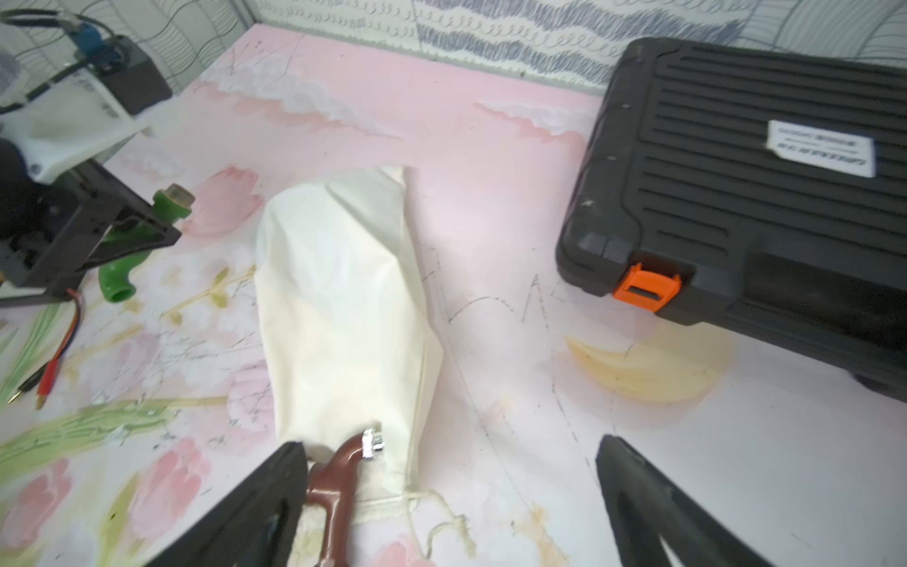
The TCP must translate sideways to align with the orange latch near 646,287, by 156 millimetres to the right.
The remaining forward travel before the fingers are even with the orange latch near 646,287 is 162 millimetres.
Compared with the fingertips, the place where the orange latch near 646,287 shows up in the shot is higher.
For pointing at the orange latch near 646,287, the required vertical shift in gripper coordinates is down.
